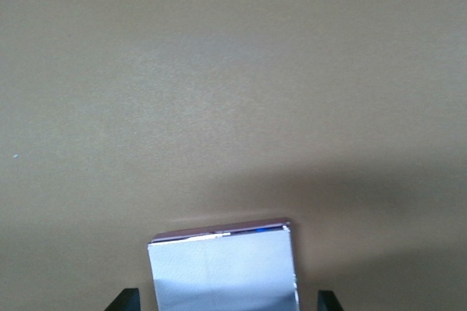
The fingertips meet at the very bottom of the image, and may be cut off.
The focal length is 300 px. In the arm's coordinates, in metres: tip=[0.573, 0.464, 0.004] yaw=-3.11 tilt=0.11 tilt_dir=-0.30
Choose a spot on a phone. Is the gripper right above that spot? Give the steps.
Phone: pixel (225, 304)
Where the gripper would land: (232, 298)
Error right in the picture ≈ -0.002 m
Error up in the picture ≈ 0.001 m
Picture right, in the arm's axes = (cos(yaw), sin(yaw)) = (cos(-3.11), sin(-3.11)) = (-1.000, -0.032)
Picture up, in the arm's axes = (-sin(yaw), cos(yaw)) = (0.032, -1.000)
Move = error right · picture right + error up · picture up = -0.002 · (-1.000, -0.032) + 0.001 · (0.032, -1.000) = (0.002, -0.001) m
Goal = tip + move = (0.573, 0.464) + (0.002, -0.001) = (0.575, 0.463) m
Length of the move = √(0.002² + (-0.001)²) = 0.002 m
Lined up (within 0.02 m)? 0.002 < 0.02, so yes
